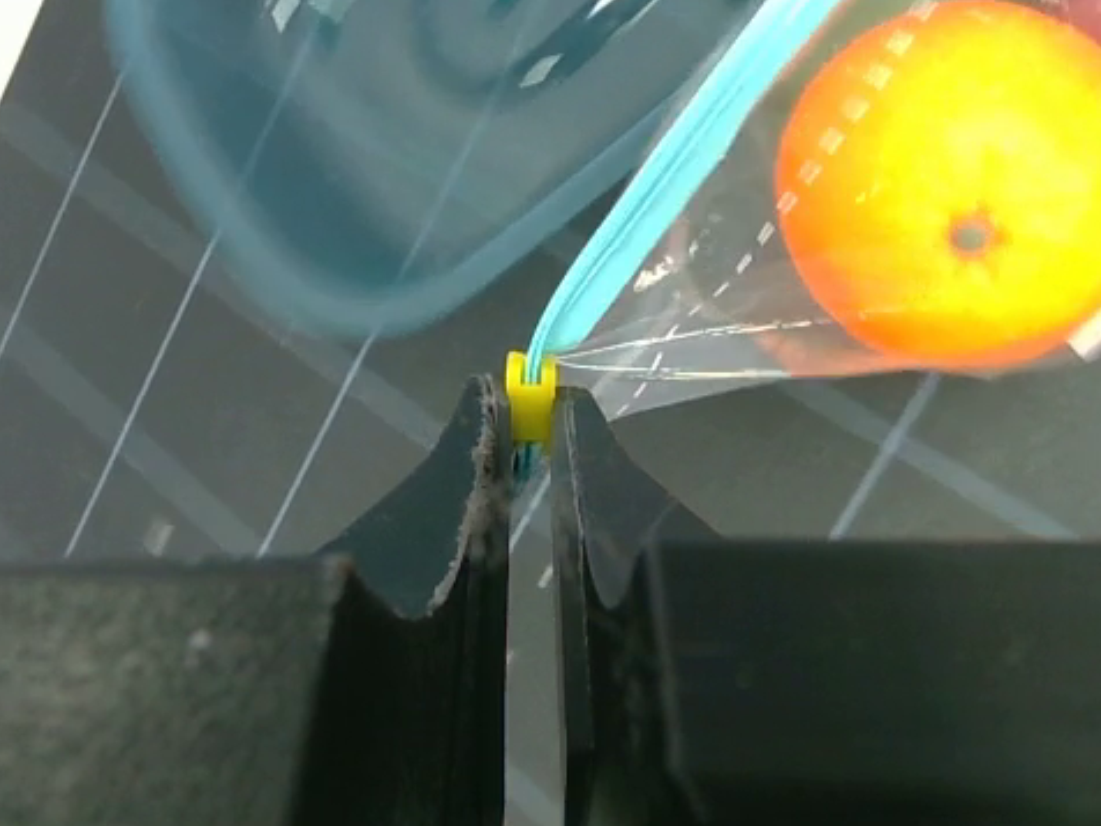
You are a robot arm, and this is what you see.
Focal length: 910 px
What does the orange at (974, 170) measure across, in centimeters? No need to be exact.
Somewhere near 7 centimeters.
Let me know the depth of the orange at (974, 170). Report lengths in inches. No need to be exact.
That's 7 inches.
